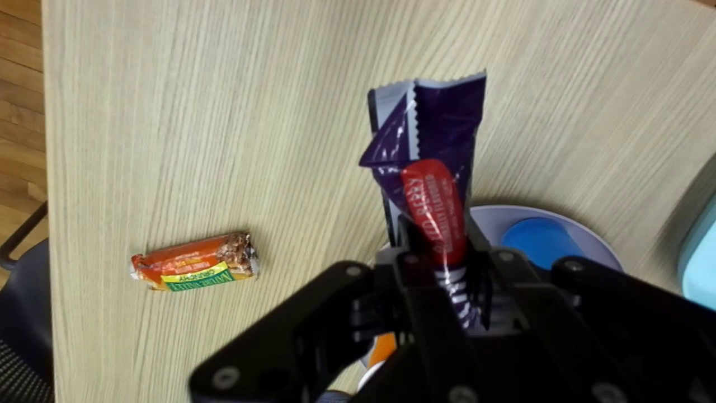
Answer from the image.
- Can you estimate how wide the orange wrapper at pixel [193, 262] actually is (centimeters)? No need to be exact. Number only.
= 4
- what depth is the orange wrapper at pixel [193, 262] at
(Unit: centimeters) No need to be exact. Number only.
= 38
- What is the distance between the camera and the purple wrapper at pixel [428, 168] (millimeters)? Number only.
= 131
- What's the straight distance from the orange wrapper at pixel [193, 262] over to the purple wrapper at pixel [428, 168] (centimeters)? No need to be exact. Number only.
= 31
